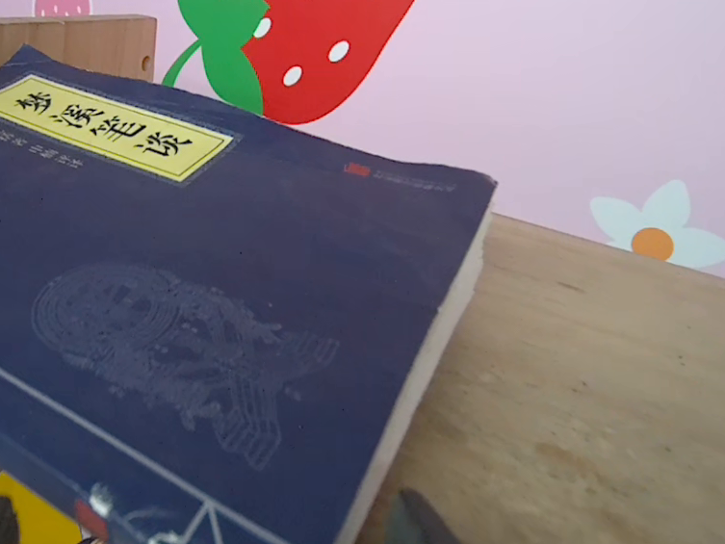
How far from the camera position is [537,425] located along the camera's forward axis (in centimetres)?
17.0

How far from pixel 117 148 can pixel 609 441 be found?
0.144 metres

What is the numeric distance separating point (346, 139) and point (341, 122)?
0.035 ft

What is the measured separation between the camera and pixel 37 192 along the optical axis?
0.523 feet

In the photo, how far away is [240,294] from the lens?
138 millimetres

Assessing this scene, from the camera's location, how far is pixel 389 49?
0.407 meters

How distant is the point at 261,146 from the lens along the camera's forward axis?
19.4 centimetres

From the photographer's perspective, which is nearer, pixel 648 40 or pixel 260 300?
pixel 260 300

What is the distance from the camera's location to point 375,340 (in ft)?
0.434

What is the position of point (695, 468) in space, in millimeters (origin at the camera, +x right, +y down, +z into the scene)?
(69, 38, 172)

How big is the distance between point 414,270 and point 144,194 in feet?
0.235

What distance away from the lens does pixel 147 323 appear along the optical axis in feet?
0.416

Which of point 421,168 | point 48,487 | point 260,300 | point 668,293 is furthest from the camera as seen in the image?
point 668,293

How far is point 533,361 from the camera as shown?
7.75 inches

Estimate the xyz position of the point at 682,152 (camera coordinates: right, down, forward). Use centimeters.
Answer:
(15.6, -6.1, 37.5)

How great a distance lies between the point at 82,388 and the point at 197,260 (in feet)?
0.138

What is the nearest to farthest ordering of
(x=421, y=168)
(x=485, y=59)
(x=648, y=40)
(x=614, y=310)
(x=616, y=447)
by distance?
(x=616, y=447) < (x=421, y=168) < (x=614, y=310) < (x=648, y=40) < (x=485, y=59)

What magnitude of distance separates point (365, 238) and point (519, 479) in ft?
0.183

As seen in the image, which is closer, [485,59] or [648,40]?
[648,40]

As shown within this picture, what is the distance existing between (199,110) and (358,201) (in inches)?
2.91

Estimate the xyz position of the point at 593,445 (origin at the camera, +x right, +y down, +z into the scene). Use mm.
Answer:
(48, 34, 170)

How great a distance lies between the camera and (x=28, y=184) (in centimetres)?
16.1
